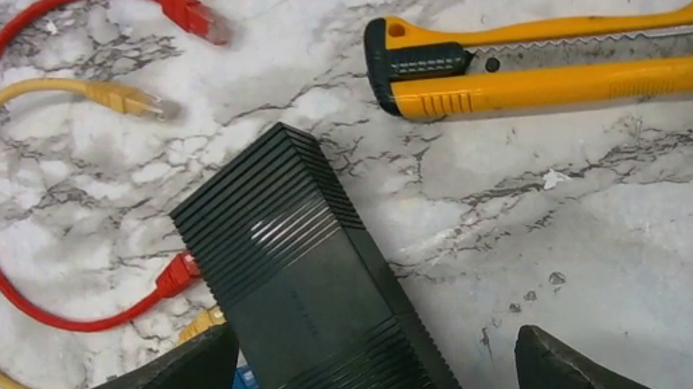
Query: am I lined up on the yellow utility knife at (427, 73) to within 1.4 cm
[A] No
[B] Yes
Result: A
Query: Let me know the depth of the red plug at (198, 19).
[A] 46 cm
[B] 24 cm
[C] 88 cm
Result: B
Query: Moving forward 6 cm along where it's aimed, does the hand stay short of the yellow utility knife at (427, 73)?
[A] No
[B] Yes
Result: B
